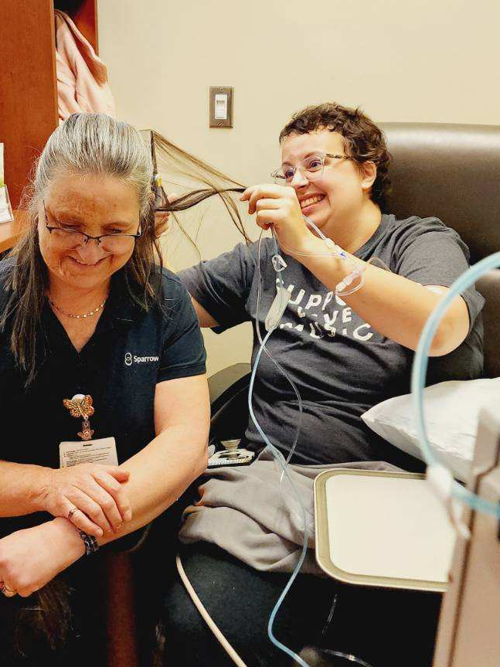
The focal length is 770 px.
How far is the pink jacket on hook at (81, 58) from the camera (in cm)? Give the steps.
Edge pixels: (57, 11), (66, 119)
True span ≈ 30.2 cm
Apparent span = √((66 − 57)² + (119 − 11)²) = 108 px
Distance from the camera = focal length × true span / apparent span = 770 × 30.2 / 108 = 215.3 cm
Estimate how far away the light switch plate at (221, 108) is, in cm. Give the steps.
Edge pixels: (221, 86), (221, 129)
True span ≈ 12.4 cm
Apparent span = 129 − 86 = 43 px
Distance from the camera = focal length × true span / apparent span = 770 × 12.4 / 43 = 222.0 cm
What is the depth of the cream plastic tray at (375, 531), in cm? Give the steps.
Edge pixels: (314, 532), (455, 532)
True span ≈ 20.2 cm
Apparent span = 455 − 314 = 141 px
Distance from the camera = focal length × true span / apparent span = 770 × 20.2 / 141 = 110.3 cm
